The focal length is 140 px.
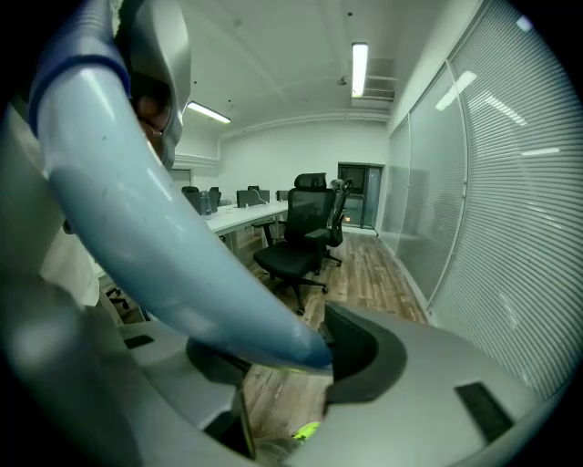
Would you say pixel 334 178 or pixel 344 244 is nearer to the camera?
pixel 344 244

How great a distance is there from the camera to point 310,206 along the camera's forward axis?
132.2cm

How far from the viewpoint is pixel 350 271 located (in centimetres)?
182.3

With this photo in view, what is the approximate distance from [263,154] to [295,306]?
4.00 m

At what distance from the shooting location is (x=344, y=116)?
256.6cm

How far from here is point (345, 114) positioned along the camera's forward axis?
8.197 feet

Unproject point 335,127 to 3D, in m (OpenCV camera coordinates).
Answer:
(1.043, -2.742, 2.920)

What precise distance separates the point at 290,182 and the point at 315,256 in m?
3.10

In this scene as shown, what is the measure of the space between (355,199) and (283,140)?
2.61m

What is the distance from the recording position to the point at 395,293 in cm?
131.7

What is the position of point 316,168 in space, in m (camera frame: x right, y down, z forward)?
(0.577, -1.760, 3.426)

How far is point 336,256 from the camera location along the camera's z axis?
2.25m

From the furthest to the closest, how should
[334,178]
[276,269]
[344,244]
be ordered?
[334,178] > [344,244] > [276,269]

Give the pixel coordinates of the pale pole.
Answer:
[154,237]

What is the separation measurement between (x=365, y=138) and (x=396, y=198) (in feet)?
5.96

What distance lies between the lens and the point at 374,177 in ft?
10.81

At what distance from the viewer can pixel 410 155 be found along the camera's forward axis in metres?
1.58

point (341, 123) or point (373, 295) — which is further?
point (341, 123)
